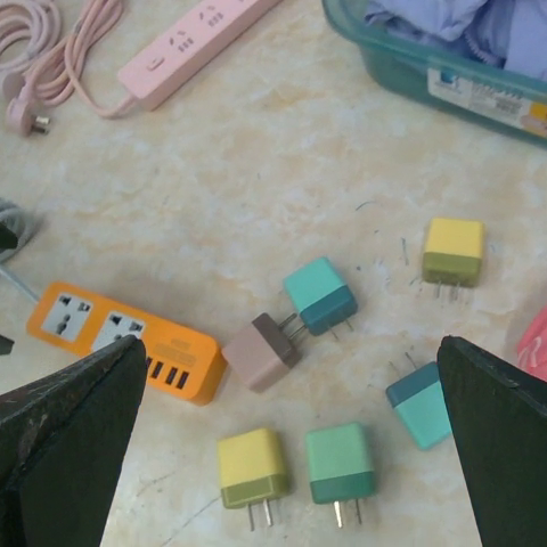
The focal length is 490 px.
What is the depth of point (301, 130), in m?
0.46
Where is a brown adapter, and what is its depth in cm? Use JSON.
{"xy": [263, 353], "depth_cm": 35.4}
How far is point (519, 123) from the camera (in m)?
0.38
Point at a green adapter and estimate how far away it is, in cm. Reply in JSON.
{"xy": [340, 462], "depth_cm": 31.4}
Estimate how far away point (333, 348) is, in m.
0.37
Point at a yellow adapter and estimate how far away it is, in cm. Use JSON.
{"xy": [251, 465], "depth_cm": 32.3}
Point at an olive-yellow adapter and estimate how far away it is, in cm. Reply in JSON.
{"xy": [454, 251], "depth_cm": 35.4}
